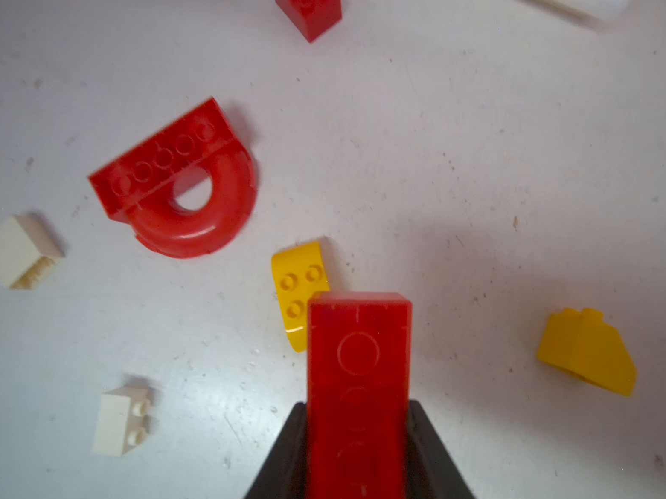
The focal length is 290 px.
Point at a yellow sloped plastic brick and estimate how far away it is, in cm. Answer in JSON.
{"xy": [581, 345], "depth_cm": 15.1}
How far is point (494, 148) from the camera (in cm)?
20.2
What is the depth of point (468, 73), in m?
0.212
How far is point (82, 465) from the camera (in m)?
0.188
